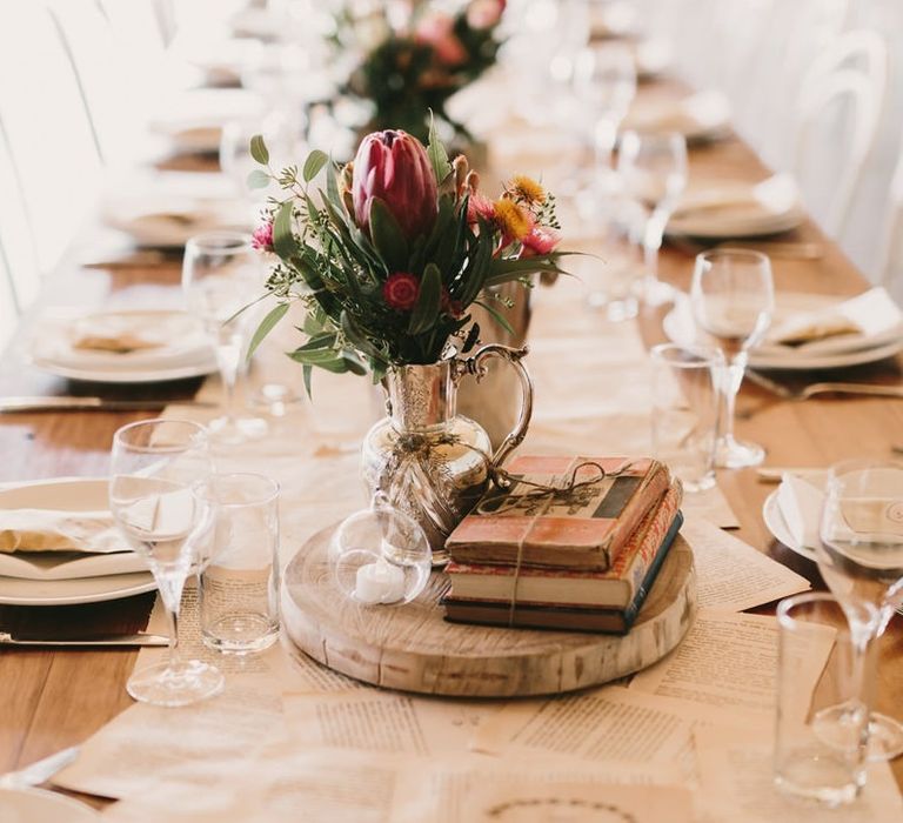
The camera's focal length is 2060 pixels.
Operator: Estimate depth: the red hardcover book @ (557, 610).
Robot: 162.1 centimetres
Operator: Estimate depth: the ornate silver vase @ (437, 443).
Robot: 172.7 centimetres
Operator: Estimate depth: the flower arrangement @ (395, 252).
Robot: 164.5 centimetres
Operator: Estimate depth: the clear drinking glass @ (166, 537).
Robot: 158.6 centimetres
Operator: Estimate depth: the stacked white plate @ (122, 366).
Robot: 228.7 centimetres
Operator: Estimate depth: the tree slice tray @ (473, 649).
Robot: 160.5 centimetres
